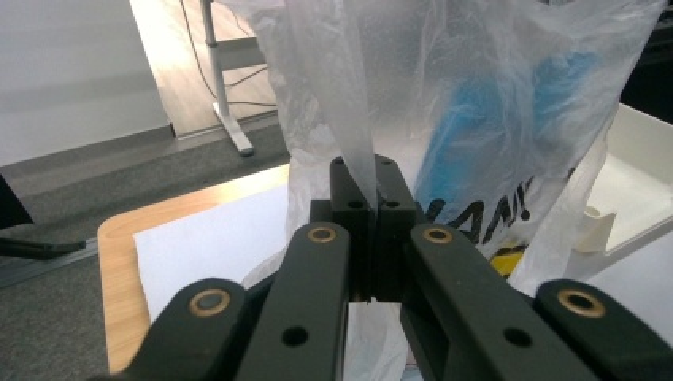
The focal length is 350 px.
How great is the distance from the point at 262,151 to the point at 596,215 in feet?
4.76

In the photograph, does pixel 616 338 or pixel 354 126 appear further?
pixel 354 126

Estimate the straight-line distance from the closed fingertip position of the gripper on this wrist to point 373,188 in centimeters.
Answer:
1.6

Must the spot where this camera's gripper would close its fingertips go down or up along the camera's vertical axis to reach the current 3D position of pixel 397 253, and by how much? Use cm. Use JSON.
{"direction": "down", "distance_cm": 2.1}

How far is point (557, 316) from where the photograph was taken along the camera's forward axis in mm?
56

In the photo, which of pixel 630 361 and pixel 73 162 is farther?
pixel 73 162

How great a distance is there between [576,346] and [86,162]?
72.80 inches

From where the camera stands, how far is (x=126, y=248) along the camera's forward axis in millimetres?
417

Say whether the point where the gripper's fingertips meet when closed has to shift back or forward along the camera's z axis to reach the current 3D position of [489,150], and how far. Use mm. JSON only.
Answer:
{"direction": "forward", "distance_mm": 30}

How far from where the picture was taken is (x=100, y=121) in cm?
147.7

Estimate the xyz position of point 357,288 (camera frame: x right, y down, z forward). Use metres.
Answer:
(0.006, 0.026, 0.091)

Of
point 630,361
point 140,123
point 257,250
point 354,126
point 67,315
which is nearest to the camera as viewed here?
point 630,361

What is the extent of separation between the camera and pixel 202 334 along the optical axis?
5.3cm

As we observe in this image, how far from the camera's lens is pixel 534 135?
0.14 metres

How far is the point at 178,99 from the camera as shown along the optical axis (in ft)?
6.50

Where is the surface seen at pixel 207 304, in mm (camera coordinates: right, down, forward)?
(-23, 20, 60)

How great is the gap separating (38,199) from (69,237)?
0.908 feet

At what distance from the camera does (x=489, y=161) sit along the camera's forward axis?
14.1 cm

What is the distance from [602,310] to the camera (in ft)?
0.19

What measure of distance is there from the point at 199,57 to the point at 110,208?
141.3 centimetres

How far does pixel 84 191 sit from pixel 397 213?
165.1 cm

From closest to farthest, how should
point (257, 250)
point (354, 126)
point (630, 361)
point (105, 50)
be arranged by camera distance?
point (630, 361) → point (354, 126) → point (257, 250) → point (105, 50)

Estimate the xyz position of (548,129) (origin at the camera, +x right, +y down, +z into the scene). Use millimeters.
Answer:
(86, -25, 138)

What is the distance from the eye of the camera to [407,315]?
82 mm

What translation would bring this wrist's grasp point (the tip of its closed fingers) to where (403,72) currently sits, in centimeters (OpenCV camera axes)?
(2.1, -4.0, 2.1)

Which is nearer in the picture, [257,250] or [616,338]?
[616,338]

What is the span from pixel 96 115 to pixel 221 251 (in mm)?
1436
